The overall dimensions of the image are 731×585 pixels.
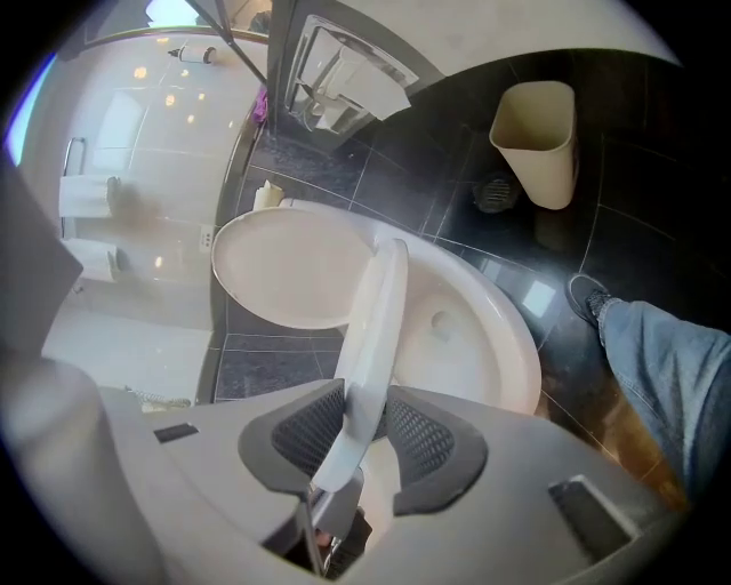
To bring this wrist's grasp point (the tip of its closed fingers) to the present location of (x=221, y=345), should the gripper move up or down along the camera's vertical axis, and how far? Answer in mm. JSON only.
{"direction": "down", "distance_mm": 146}

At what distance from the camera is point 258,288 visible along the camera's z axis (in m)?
0.460

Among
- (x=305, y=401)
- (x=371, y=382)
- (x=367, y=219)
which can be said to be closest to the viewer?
(x=305, y=401)

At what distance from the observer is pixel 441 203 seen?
2.529 ft

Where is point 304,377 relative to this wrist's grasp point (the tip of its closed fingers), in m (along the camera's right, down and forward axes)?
(-0.245, 0.273, 0.540)

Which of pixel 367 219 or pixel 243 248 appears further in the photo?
pixel 367 219

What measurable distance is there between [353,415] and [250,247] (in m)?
0.484

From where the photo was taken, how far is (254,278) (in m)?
0.445

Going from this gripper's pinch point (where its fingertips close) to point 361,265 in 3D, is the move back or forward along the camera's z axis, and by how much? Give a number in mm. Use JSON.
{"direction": "forward", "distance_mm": 388}

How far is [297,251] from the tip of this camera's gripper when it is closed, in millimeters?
422

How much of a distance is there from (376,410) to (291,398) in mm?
52

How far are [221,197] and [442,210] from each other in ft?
3.070

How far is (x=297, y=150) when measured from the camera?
0.471 m

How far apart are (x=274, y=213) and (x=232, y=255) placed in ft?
0.565

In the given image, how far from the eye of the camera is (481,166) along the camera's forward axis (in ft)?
1.921

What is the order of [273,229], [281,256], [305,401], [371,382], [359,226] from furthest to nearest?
[359,226]
[281,256]
[273,229]
[371,382]
[305,401]

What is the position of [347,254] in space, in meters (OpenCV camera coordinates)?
(-0.052, -0.122, 0.474)

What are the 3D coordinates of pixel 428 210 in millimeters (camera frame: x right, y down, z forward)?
(330, -457, 824)

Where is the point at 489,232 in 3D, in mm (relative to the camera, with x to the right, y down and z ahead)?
(485, -257, 573)

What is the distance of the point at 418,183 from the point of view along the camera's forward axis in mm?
722

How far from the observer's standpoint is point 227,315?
642 mm

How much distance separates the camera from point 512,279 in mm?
495

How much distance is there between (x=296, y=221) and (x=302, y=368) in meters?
0.578

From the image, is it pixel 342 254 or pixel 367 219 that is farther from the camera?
pixel 367 219

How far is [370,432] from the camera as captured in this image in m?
0.094

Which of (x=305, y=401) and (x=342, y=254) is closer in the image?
(x=305, y=401)

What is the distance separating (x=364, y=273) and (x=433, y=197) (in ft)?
2.128
